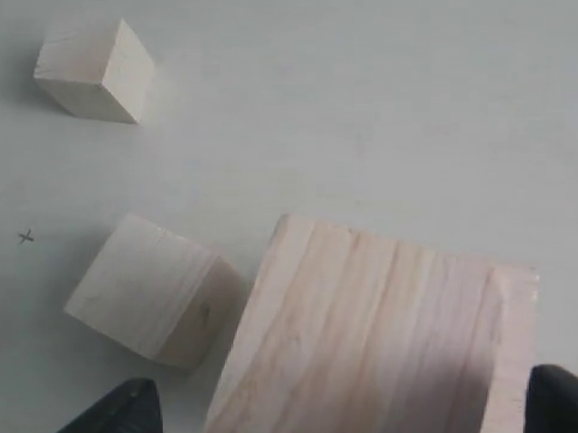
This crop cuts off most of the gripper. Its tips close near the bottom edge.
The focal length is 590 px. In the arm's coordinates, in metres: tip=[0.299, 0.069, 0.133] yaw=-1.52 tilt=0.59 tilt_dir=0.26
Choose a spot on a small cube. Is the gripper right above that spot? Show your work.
Small cube: pixel (93, 68)
Going straight down, the gripper lands at: (347, 414)
Offset right in the picture ≈ -0.136 m
Offset up in the picture ≈ 0.157 m
Picture right, in the arm's axes = (cos(yaw), sin(yaw)) = (cos(-1.52), sin(-1.52)) = (0.051, -0.999)
Picture up, in the arm's axes = (-sin(yaw), cos(yaw)) = (0.999, 0.051)
Move = offset right * picture right + offset up * picture up = -0.136 * (0.051, -0.999) + 0.157 * (0.999, 0.051) = (0.150, 0.144) m
Goal = tip + move = (0.299, 0.069) + (0.150, 0.144) = (0.449, 0.213) m
Length of the move = sqrt(0.150^2 + 0.144^2) = 0.208 m
Lined up (within 0.02 m)? 0.208 >= 0.02, so no
